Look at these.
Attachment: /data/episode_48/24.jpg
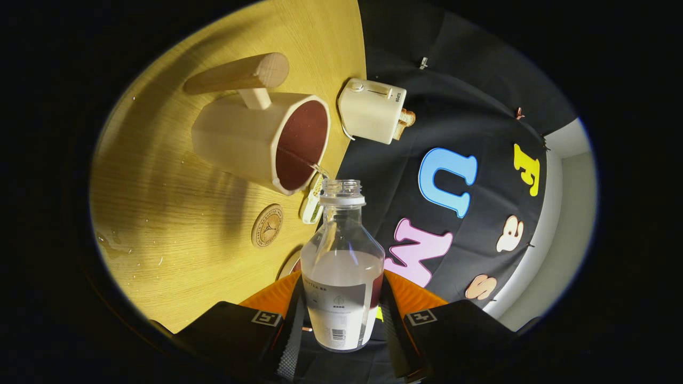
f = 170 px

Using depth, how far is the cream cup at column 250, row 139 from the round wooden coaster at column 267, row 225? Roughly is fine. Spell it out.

nine inches

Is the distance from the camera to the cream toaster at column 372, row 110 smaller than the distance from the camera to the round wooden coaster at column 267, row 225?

no

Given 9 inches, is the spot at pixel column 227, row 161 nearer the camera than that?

yes

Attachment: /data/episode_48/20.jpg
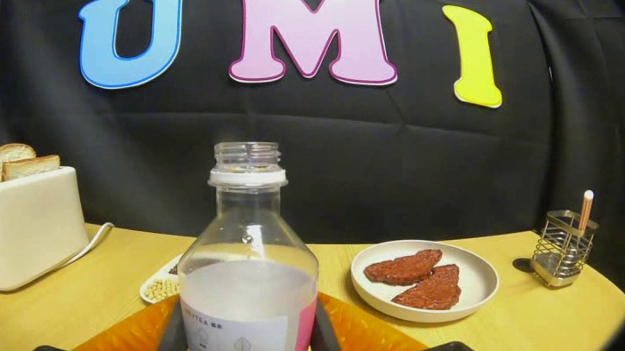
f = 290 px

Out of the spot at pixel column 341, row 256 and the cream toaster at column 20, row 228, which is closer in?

the cream toaster at column 20, row 228

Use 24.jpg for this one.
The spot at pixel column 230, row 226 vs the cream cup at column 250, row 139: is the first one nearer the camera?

no

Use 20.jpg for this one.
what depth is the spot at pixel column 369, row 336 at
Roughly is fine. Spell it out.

four inches

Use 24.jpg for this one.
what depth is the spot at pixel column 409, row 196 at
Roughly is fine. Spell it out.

twenty-nine inches

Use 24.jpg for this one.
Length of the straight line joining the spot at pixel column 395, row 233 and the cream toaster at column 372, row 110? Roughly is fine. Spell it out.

twenty-three inches

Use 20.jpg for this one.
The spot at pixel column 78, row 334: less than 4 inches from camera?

no

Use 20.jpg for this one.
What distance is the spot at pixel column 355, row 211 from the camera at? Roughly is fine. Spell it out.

twenty-four inches

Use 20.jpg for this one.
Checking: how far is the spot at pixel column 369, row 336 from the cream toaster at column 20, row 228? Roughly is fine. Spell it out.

sixteen inches

